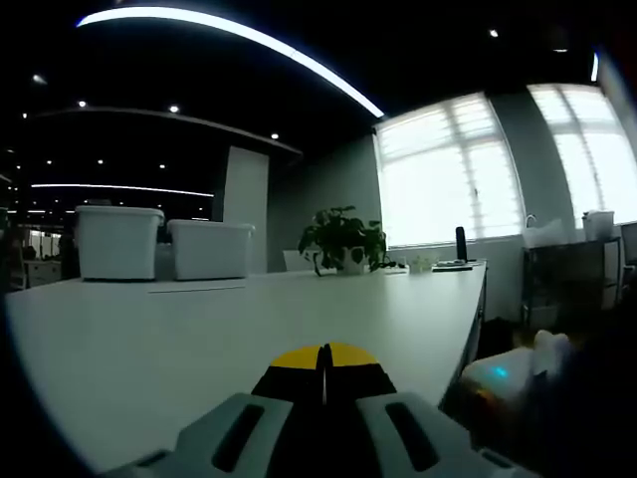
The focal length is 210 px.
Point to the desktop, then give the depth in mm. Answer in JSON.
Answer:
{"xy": [199, 330], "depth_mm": 198}

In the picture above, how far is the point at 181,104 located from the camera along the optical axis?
2.004m

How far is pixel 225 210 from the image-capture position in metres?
2.794

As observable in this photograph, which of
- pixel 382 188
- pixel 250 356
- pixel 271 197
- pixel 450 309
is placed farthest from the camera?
pixel 271 197

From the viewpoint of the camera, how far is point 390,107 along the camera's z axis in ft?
7.960

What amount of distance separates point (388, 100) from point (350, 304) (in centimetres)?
314.0

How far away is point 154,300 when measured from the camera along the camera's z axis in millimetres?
319

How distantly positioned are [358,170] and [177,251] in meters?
2.653

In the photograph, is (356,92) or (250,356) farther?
(356,92)

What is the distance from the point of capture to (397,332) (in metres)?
0.189

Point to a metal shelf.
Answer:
(568,285)

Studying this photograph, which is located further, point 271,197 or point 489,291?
point 271,197

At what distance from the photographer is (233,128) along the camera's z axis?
260.9 cm

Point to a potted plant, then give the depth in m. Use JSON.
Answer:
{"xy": [343, 239], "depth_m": 0.936}

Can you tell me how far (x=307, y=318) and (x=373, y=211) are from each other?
2563 mm

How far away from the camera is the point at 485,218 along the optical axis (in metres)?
1.690

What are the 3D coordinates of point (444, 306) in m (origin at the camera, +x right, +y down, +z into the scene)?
(0.171, 0.090, 0.255)

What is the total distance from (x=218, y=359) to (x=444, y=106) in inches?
117.31

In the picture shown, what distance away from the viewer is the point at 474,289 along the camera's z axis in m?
0.323

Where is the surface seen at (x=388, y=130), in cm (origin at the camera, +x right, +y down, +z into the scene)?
(89.0, -154.7, 252.7)
